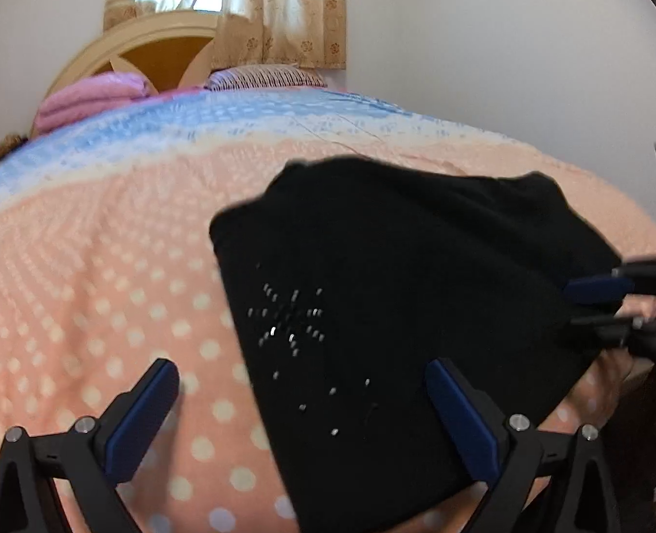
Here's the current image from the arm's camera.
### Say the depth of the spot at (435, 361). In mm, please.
Close to 100 mm.

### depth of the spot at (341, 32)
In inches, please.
59.5 in from the camera.

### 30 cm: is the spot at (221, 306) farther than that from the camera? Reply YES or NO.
NO.

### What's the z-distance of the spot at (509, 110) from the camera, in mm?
Depth: 1184 mm.

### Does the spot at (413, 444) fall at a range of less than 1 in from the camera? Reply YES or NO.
NO.

